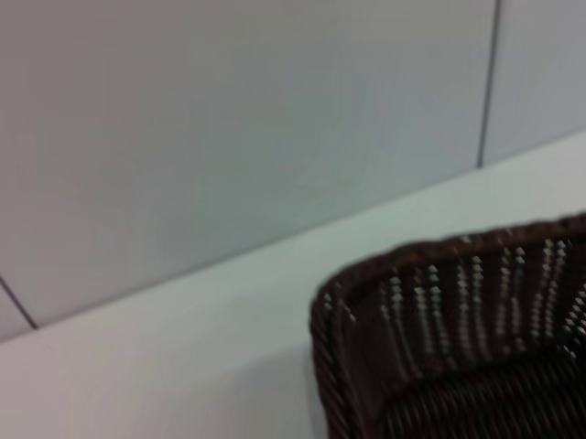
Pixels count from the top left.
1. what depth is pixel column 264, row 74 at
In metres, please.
0.416 metres
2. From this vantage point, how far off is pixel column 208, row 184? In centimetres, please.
47.2 centimetres
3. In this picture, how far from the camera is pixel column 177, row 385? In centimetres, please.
45.4 centimetres
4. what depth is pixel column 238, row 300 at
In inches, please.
20.1 inches
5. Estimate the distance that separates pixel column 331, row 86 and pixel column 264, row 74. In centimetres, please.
6.3 centimetres
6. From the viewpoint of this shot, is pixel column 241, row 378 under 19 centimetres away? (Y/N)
N
